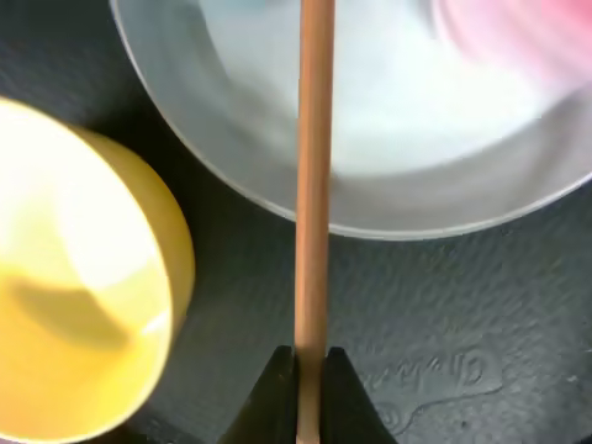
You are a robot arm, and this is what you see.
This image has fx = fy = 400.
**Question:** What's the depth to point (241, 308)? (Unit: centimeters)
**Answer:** Close to 17.1 centimeters.

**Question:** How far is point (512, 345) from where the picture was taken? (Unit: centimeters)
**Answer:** Maybe 15.3 centimeters.

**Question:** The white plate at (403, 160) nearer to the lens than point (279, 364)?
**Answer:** No

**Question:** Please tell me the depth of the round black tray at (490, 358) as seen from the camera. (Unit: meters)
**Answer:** Looks like 0.155 meters.

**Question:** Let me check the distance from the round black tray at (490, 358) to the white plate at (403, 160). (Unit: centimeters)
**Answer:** ~8.5 centimeters

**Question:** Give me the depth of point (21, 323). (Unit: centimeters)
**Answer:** It's about 17.9 centimeters away.

